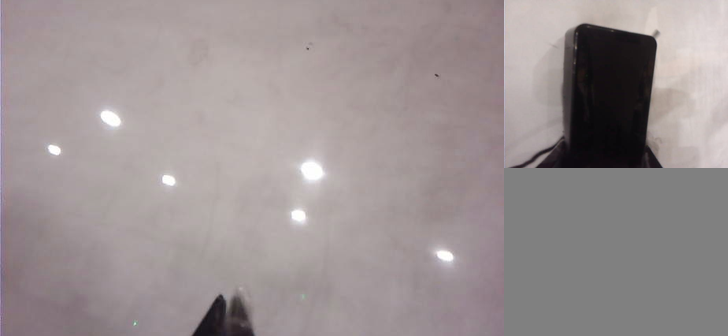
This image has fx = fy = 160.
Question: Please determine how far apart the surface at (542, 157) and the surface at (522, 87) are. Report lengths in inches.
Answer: 1.8 inches.

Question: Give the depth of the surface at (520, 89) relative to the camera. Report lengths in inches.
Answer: 3.6 inches.

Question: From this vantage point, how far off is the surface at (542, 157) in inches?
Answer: 3.9 inches.

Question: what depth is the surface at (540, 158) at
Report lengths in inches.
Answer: 3.9 inches.

